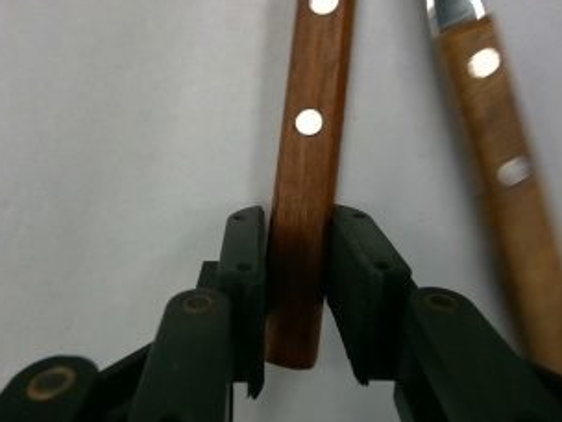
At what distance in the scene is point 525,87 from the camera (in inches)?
4.26

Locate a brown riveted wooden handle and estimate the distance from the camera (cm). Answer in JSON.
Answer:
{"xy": [311, 128], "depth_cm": 8.9}

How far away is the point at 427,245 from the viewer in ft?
0.361

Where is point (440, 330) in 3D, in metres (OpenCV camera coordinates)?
(0.024, 0.018, 0.061)

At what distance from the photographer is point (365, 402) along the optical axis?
112 millimetres

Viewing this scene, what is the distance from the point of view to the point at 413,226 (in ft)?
0.360

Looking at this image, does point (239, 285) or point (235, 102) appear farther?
point (235, 102)

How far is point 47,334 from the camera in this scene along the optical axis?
0.109m

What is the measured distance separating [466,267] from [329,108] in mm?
59

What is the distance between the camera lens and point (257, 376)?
7.4cm

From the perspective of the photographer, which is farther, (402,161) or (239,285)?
(402,161)

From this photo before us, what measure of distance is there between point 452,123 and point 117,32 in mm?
92

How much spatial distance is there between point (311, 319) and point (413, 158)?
0.168 feet

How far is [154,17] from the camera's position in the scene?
0.344 ft

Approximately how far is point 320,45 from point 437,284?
6.9 centimetres

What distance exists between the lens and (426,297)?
0.227 ft

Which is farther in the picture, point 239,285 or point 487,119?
point 487,119

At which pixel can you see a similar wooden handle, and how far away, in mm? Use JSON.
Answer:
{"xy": [511, 178], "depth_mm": 102}

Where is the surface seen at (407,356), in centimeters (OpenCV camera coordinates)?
(2.1, 2.5, 6.9)
